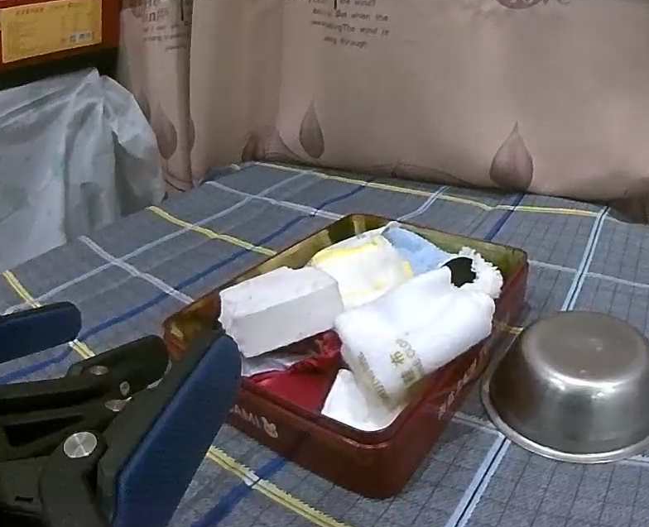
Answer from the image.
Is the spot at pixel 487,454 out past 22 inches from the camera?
No.
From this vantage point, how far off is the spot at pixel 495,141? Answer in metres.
The camera is 0.570 metres from the spot at pixel 495,141.
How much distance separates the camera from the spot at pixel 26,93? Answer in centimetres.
Roughly 81.9 centimetres from the viewpoint.
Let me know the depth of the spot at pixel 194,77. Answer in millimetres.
It's roughly 724 millimetres from the lens.
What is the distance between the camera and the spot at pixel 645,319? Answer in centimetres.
The camera is 35.7 centimetres from the spot at pixel 645,319.
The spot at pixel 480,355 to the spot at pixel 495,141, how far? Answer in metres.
Roughly 0.342 metres.
